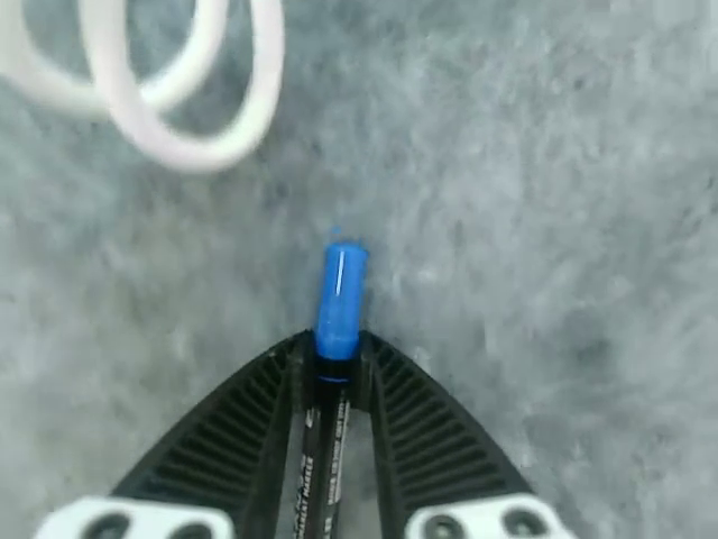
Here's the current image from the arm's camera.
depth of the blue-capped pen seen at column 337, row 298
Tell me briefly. Roughly 12.0 centimeters from the viewpoint.
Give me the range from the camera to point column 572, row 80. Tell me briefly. About 11.8 centimeters from the camera.
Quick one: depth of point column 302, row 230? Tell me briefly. 12.1 centimeters from the camera.
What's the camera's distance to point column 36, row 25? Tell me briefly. Around 11.0 centimeters.
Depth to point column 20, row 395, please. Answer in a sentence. Its depth is about 12.2 centimeters.
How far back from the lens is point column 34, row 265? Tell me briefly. Estimated at 11.9 centimeters.
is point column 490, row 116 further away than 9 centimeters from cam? Yes.
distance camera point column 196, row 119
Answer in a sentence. Its depth is about 11.6 centimeters.
